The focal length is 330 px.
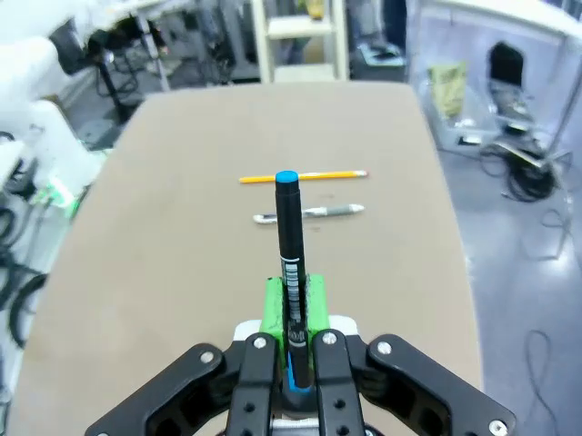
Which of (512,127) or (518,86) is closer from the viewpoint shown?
(512,127)

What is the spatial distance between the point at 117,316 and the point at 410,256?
0.375 m

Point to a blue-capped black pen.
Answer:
(289, 228)

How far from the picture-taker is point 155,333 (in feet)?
1.157

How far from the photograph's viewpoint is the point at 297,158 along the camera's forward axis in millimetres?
504

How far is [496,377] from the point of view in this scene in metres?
1.016

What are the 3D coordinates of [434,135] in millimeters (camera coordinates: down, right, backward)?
(-550, 886, -1866)

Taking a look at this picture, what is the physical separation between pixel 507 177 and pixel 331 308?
1.775 m

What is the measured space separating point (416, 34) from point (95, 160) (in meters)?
1.668

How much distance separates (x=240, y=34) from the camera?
2.369m

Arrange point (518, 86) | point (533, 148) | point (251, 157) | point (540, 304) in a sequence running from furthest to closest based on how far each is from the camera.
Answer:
point (518, 86), point (533, 148), point (540, 304), point (251, 157)

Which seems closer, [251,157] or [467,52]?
[251,157]

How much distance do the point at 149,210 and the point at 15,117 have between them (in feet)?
1.313

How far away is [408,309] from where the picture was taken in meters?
0.344

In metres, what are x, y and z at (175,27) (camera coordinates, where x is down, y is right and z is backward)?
(-1.624, -0.955, -2.263)

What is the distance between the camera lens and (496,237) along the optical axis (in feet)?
4.541

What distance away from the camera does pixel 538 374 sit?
97.4cm

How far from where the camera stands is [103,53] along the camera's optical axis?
176.6 cm
